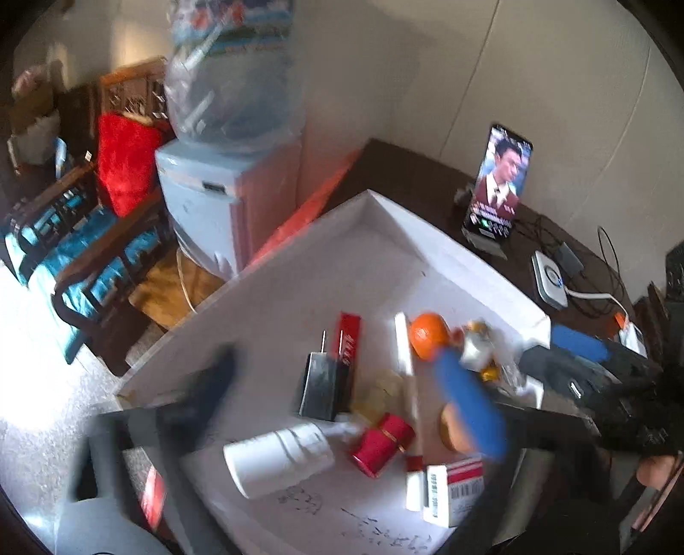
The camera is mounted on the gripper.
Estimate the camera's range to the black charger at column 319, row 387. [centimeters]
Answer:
16.0 centimeters
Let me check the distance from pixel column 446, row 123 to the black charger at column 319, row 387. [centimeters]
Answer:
56.2 centimeters
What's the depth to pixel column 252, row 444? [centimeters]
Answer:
11.9 centimeters
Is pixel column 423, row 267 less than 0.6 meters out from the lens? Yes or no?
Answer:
yes
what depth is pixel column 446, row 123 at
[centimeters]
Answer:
46.2 centimeters
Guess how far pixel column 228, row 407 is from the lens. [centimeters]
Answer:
15.7 centimeters
